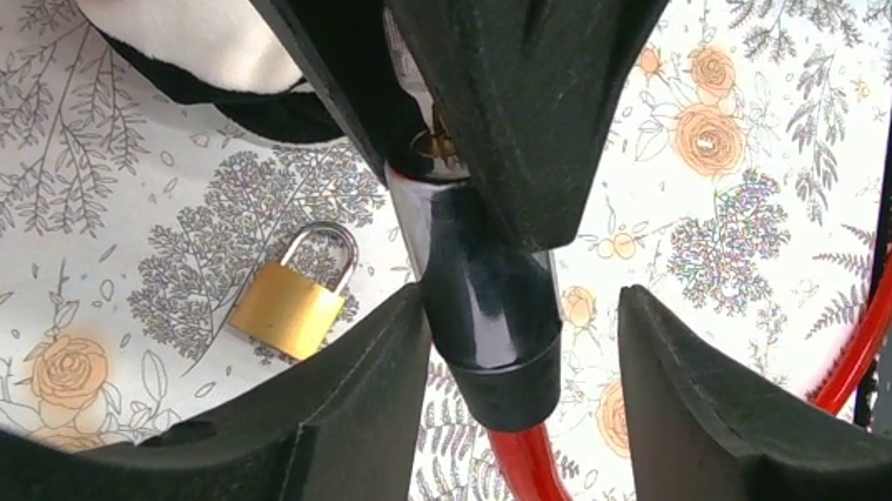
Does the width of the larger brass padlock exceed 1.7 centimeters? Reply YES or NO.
YES
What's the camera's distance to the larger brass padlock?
About 29.3 centimeters
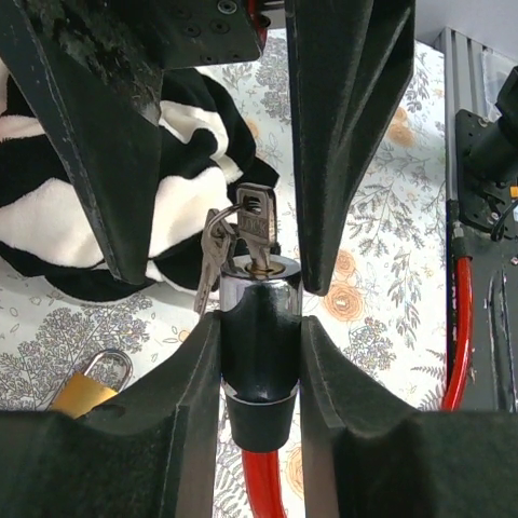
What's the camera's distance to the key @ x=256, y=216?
About 12.6 centimeters
